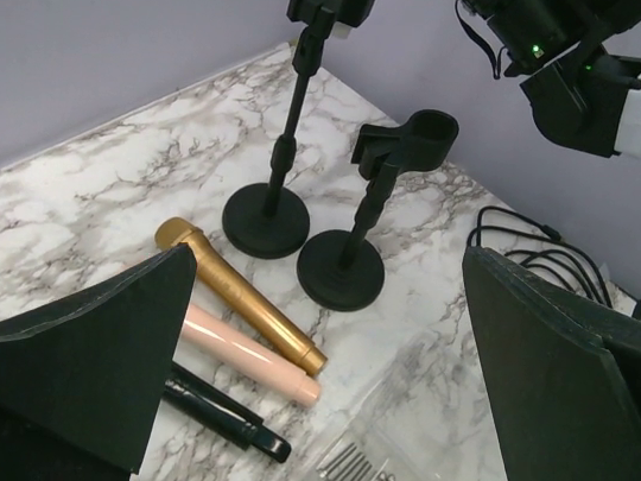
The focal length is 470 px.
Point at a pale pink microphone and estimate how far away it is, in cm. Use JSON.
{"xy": [238, 350], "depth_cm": 46.0}
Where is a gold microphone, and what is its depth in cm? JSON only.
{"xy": [217, 273], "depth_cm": 50.0}
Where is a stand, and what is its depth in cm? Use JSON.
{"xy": [341, 270], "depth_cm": 56.0}
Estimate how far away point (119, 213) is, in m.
0.551
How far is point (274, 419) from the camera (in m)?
0.457
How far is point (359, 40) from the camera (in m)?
0.802
